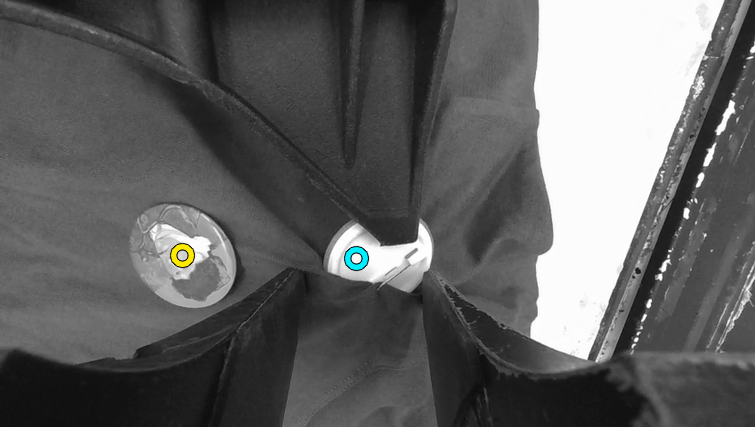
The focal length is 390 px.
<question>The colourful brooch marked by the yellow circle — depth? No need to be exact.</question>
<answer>15 centimeters from the camera.</answer>
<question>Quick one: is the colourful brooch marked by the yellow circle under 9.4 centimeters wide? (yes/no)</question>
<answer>yes</answer>
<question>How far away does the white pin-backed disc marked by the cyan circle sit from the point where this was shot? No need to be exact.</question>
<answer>It's 14 centimeters away.</answer>
